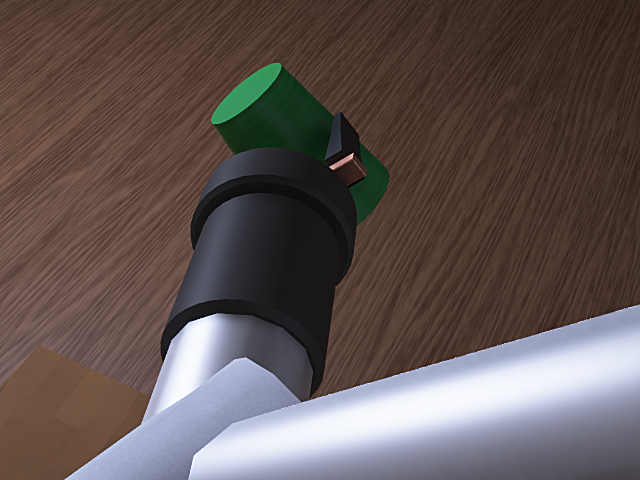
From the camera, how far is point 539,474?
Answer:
approx. 0.16 m
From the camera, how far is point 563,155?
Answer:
approx. 2.37 m
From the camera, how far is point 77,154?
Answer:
approx. 2.43 m
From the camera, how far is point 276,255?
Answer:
approx. 0.31 m
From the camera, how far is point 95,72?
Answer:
approx. 2.75 m
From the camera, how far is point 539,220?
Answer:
approx. 2.18 m
